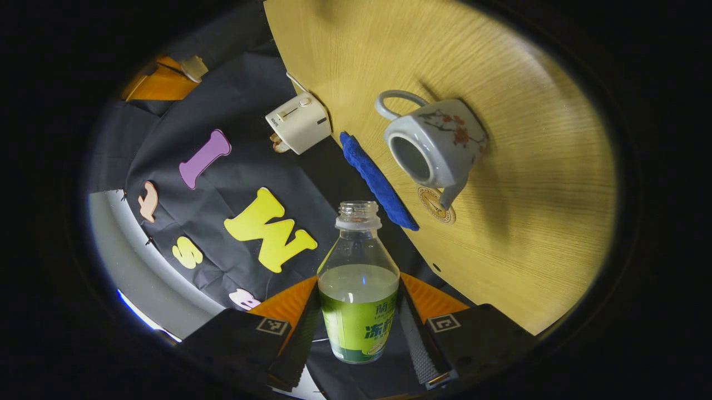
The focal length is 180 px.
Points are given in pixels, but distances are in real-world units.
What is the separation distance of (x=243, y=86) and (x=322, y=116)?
0.384 meters

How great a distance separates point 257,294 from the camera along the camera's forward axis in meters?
0.673

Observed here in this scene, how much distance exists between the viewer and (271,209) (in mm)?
608

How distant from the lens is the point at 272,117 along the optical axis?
38.0 cm

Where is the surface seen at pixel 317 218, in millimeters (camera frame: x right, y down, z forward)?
(-141, 68, 633)

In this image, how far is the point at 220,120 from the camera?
1.466ft

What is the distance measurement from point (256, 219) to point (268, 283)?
0.361 m

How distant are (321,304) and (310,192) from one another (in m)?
0.540

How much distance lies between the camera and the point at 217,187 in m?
0.567

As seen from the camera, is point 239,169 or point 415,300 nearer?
point 415,300

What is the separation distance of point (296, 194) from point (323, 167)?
0.146 m

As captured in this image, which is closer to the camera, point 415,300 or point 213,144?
point 415,300

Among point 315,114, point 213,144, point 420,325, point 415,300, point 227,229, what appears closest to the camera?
point 420,325

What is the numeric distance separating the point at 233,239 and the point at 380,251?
2.468 ft

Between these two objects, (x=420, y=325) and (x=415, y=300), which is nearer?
(x=420, y=325)

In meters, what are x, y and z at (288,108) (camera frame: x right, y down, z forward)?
(-0.178, -0.281, 0.378)

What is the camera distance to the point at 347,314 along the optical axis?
9.4cm

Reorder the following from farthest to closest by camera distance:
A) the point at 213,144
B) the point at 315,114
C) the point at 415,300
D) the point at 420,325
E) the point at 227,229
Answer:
the point at 227,229, the point at 213,144, the point at 315,114, the point at 415,300, the point at 420,325

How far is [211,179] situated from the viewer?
0.548 metres

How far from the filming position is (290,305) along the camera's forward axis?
0.084 metres

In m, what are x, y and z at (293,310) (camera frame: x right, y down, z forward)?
(-0.036, 0.071, 0.079)

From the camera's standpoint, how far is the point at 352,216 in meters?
0.114
